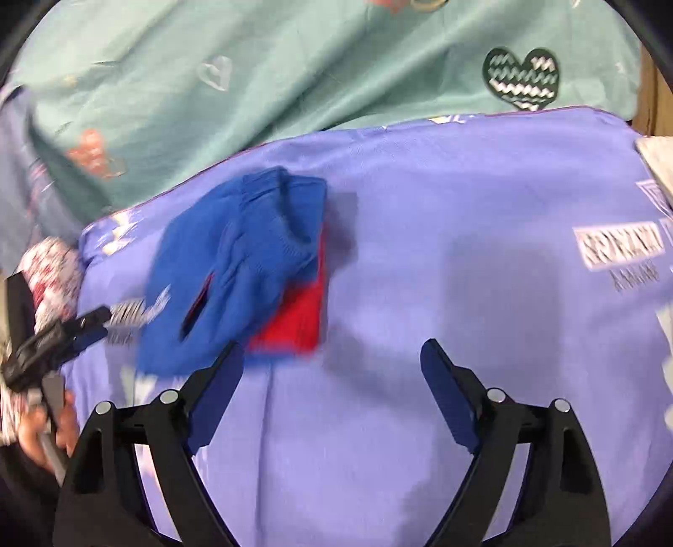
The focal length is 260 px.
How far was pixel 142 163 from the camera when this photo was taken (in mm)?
352

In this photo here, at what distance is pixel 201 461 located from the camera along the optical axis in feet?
0.546

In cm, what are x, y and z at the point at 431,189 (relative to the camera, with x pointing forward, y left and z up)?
(21.0, -8.7, 7.6)

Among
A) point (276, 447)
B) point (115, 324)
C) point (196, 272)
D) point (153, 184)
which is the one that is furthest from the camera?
point (153, 184)

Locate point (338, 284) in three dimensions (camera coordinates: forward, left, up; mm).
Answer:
(204, -4, -7)

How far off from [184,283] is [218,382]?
150mm

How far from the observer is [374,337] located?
17.7 centimetres

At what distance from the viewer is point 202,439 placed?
65mm

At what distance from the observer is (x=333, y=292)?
0.203m

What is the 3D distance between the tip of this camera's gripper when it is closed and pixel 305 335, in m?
0.053

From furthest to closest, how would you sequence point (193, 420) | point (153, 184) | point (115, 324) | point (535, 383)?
point (153, 184), point (115, 324), point (535, 383), point (193, 420)

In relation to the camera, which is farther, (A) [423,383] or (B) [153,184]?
(B) [153,184]

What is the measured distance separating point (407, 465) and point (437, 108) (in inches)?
14.49

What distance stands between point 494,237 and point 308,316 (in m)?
0.157

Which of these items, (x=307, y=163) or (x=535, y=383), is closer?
(x=535, y=383)

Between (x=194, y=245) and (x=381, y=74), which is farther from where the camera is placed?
(x=381, y=74)

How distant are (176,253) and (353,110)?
267mm

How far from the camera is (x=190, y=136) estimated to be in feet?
1.049

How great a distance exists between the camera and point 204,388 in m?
0.075

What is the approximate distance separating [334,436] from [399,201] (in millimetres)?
194

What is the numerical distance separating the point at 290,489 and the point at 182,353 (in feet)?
0.451

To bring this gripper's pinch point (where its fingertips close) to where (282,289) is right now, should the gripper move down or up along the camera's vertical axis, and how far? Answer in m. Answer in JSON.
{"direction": "up", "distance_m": 0.027}

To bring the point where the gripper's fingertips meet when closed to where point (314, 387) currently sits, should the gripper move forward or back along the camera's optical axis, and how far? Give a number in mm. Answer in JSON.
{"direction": "forward", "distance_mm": 45}

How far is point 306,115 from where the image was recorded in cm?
29.4

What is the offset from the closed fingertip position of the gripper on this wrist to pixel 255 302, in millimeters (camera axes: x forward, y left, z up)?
(41, 53, 18)

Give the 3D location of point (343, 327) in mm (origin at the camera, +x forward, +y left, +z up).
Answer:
(188, -8, -38)

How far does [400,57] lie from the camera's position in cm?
22.2
